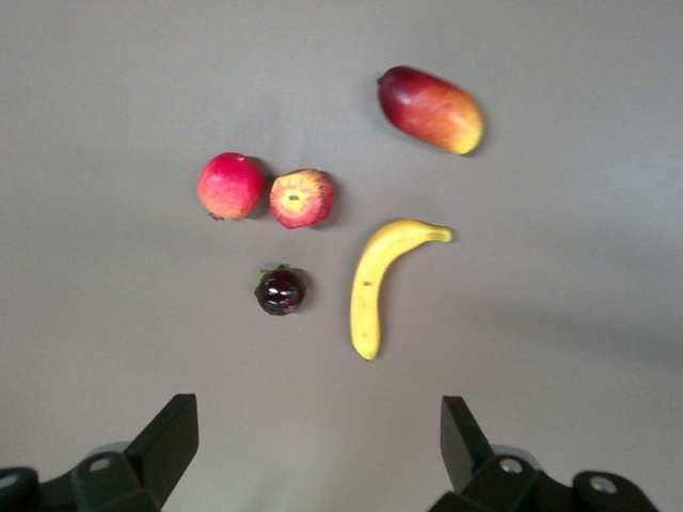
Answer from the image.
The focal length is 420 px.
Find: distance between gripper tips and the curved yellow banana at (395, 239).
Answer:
I estimate 326 millimeters.
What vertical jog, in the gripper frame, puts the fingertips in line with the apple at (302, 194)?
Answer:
It's 109 millimeters up in the gripper's frame.
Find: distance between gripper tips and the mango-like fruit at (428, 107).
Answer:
I estimate 341 millimeters.
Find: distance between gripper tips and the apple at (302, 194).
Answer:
I estimate 326 millimeters.
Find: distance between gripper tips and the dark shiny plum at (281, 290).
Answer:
I estimate 350 millimeters.
